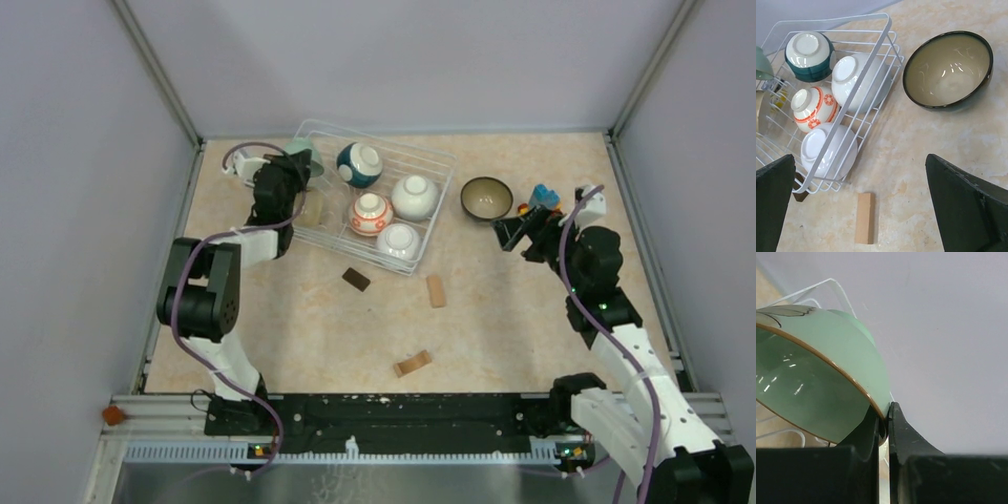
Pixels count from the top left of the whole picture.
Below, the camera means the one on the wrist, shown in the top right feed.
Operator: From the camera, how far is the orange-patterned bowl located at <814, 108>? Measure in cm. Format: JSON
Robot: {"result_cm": 44}
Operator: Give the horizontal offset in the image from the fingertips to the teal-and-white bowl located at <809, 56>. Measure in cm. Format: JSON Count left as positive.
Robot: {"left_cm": 11}
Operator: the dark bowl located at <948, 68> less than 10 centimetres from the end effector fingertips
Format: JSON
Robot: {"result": false}
